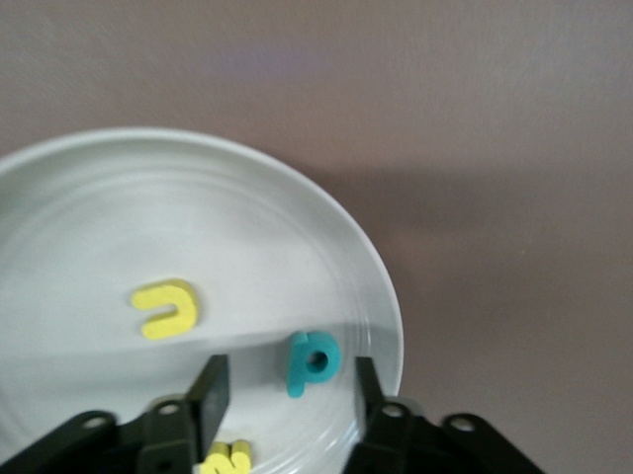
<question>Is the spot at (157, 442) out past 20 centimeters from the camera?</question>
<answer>no</answer>
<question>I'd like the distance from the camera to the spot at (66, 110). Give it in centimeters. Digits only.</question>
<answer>14.6</answer>
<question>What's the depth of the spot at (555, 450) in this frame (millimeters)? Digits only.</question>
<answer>230</answer>
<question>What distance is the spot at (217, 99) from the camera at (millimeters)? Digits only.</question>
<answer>153</answer>
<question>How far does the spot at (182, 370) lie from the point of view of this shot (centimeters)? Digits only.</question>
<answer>17.6</answer>
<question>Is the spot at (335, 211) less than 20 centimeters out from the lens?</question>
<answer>yes</answer>
